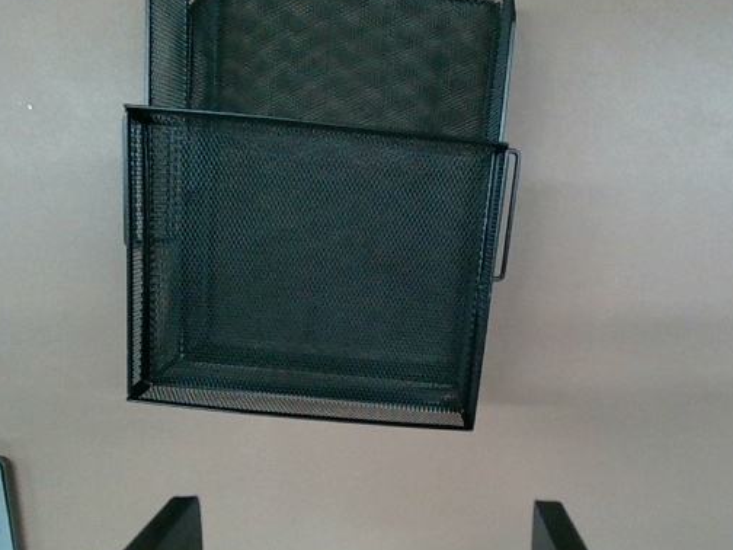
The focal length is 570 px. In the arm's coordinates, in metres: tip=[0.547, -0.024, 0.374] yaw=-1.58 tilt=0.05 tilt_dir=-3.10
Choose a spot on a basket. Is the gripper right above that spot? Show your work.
Basket: at (320, 165)
Going straight down, the gripper lands at: (392, 310)
Gap right in the image ≈ -0.047 m
Gap up in the image ≈ 0.121 m
Image right, in the arm's axes = (cos(yaw), sin(yaw)) = (cos(-1.58), sin(-1.58)) = (-0.009, -1.000)
Image up, in the arm's axes = (-sin(yaw), cos(yaw)) = (1.000, -0.009)
Move = gap right × image right + gap up × image up = -0.047 × (-0.009, -1.000) + 0.121 × (1.000, -0.009) = (0.121, 0.046) m
Goal = tip + move = (0.547, -0.024) + (0.121, 0.046) = (0.668, 0.022) m
Length of the move = √(0.121² + 0.046²) = 0.129 m
Lined up (within 0.02 m)? 0.129 ≥ 0.02, so no
